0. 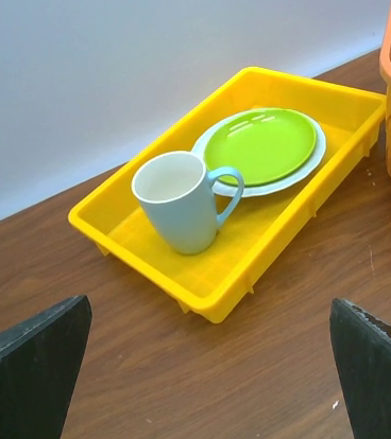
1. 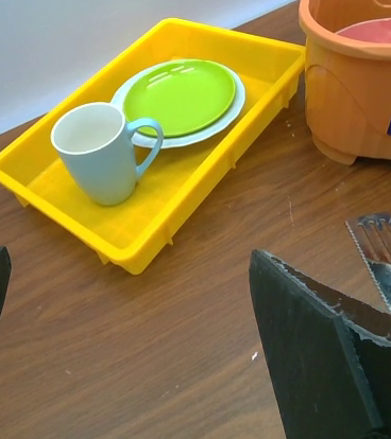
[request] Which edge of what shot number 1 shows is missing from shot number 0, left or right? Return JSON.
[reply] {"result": "right"}
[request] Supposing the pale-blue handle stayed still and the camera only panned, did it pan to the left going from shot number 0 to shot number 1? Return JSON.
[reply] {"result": "no"}
